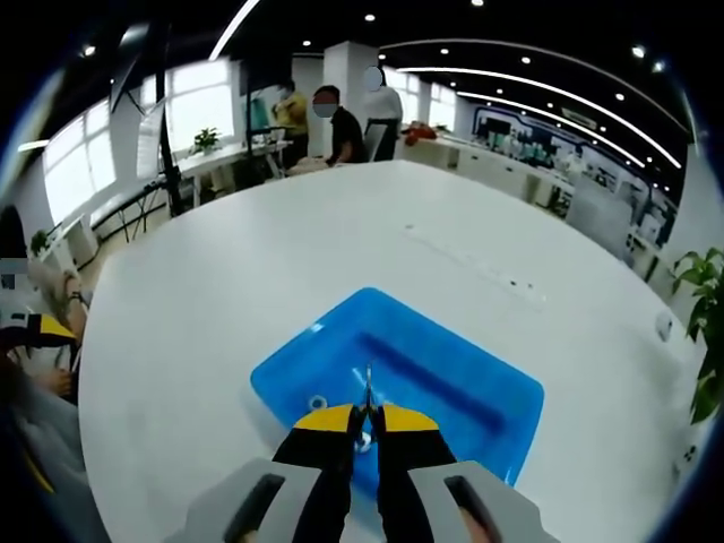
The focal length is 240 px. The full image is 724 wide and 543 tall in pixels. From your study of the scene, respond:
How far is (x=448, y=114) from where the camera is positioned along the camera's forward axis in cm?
445.6

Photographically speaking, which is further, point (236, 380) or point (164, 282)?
point (164, 282)

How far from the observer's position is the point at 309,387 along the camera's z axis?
0.571 ft

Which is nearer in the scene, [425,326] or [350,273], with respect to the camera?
[425,326]

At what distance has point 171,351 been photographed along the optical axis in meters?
0.187

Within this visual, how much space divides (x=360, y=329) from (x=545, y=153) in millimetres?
5478

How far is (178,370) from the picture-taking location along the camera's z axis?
0.172 metres

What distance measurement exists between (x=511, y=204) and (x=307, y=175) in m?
0.642

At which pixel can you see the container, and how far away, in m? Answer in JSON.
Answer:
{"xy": [453, 390], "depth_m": 0.173}

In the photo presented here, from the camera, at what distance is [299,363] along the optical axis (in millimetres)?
161

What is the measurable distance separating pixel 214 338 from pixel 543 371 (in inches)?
13.46

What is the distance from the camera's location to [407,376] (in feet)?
0.616

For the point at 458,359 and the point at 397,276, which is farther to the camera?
the point at 397,276

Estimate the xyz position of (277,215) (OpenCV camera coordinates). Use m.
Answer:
(-0.171, -0.146, 0.432)

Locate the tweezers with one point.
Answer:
(368, 390)

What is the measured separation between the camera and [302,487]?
0.144 feet

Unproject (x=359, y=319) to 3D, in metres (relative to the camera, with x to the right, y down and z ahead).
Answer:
(-0.005, 0.025, 0.200)

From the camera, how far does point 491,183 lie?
6.578ft

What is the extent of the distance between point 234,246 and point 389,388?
0.320 meters
